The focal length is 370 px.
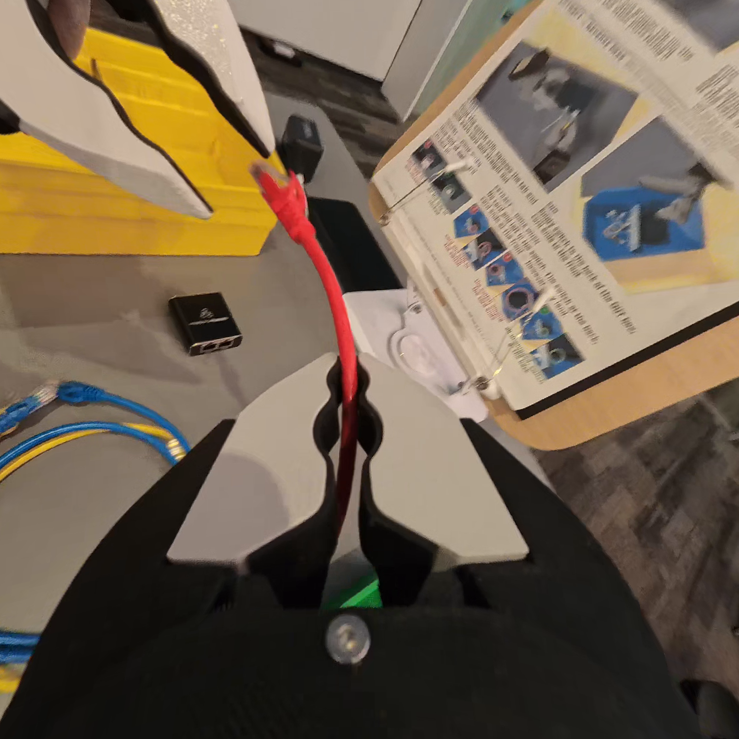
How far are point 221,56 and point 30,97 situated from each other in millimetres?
58

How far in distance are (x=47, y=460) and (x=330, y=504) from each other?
29.5 centimetres

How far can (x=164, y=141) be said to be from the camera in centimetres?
47.3

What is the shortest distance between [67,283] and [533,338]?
0.418 m

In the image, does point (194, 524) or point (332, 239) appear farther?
point (332, 239)

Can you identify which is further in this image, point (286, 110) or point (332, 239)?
point (286, 110)

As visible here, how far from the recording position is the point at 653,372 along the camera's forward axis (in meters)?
0.279

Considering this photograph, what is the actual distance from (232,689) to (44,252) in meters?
0.424

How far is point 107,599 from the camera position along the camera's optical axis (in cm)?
5.6

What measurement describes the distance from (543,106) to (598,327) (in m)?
0.190

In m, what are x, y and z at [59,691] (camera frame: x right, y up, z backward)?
(-0.041, -0.042, -0.045)

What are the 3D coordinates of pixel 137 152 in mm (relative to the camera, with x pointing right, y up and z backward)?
(-75, 70, -119)

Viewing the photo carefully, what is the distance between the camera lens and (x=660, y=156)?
279 millimetres

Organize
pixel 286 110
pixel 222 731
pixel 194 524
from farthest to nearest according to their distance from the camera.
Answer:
pixel 286 110
pixel 194 524
pixel 222 731

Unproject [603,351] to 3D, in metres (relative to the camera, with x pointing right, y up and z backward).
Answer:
(0.179, 0.013, -0.294)

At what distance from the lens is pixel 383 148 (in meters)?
2.628

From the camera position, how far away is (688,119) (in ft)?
0.894

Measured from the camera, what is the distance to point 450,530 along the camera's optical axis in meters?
0.068

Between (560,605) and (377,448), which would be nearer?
(560,605)

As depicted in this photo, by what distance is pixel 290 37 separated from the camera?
8.464 feet

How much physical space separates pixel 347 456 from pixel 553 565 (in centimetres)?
7.0

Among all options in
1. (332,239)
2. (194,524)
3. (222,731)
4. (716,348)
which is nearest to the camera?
(222,731)

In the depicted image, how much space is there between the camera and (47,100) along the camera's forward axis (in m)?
0.107
